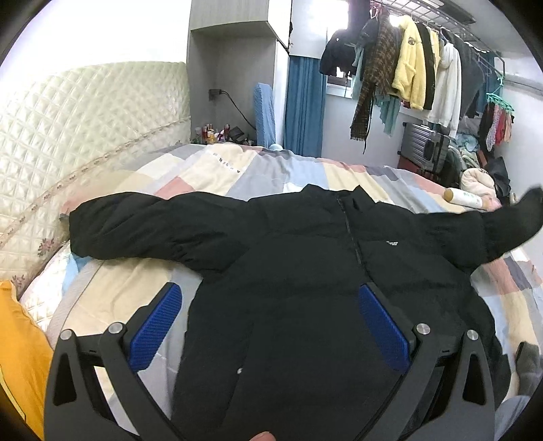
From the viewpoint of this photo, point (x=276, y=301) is 28.3 centimeters away.
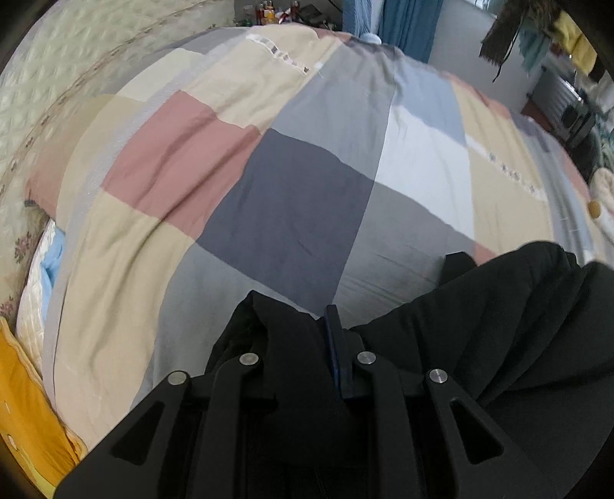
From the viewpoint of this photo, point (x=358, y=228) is 25.2 centimeters away.
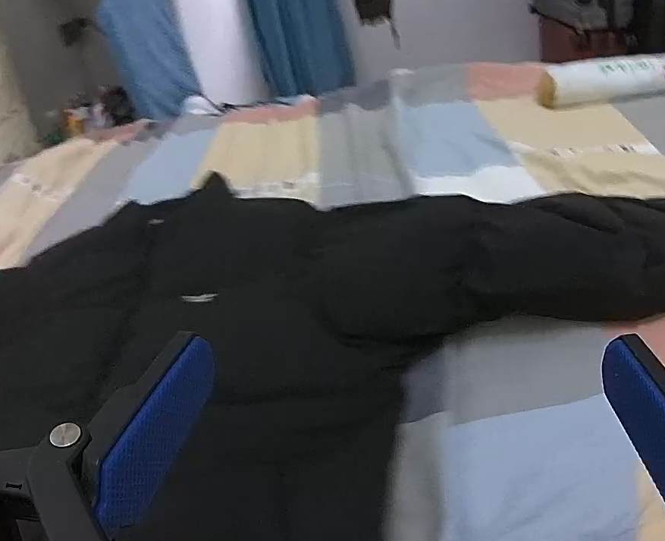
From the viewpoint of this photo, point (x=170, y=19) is 123.7 centimeters away.
